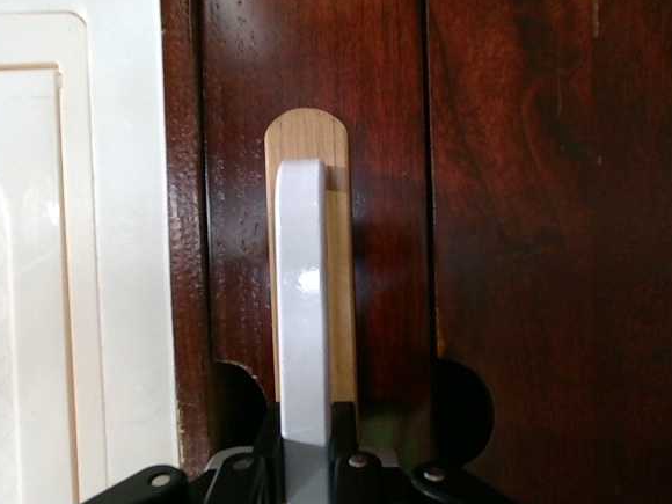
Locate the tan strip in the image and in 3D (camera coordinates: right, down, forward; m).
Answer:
(340, 267), at (0.001, 0.005, 0.153)

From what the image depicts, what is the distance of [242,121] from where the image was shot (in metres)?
0.163

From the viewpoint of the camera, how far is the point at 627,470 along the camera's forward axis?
0.154 meters

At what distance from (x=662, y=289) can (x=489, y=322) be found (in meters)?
0.060

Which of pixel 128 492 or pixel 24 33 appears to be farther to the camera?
pixel 24 33

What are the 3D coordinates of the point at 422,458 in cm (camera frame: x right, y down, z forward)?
(3.1, 7.4, 16.0)

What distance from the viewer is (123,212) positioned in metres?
0.169

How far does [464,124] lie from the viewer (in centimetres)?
15.6

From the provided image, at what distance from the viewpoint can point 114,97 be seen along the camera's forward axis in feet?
0.550

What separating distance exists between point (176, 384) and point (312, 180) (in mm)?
96

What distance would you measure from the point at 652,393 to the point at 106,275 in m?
0.202

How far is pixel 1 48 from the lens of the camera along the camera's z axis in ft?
0.557

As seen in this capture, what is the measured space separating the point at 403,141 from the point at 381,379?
0.085 meters

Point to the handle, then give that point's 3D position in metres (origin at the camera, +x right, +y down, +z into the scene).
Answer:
(302, 347), at (-0.010, 0.028, 0.131)

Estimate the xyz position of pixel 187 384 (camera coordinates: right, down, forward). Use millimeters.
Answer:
(-56, 50, 168)

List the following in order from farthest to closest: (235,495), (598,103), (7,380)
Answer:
1. (7,380)
2. (598,103)
3. (235,495)

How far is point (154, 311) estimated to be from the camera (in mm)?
169

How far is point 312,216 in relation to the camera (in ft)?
0.431

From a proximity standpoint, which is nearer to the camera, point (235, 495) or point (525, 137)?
point (235, 495)
